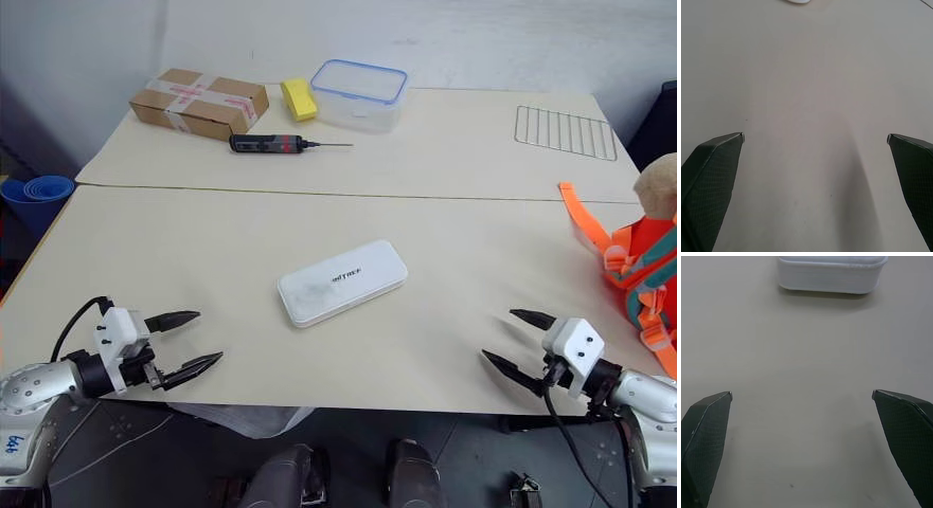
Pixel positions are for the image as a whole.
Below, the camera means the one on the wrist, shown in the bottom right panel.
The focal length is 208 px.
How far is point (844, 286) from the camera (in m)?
0.16
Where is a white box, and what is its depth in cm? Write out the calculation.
Pixel: (831, 274)
Edge pixels: (778, 275), (879, 275)
Span in the image = 879 - 778 = 101 px
Real span ≈ 7.5 cm
Distance = focal length * real span / span in the image = 208 * 7.5 / 101 = 15.4 cm
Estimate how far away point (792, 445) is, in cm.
10.5
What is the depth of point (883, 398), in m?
0.09
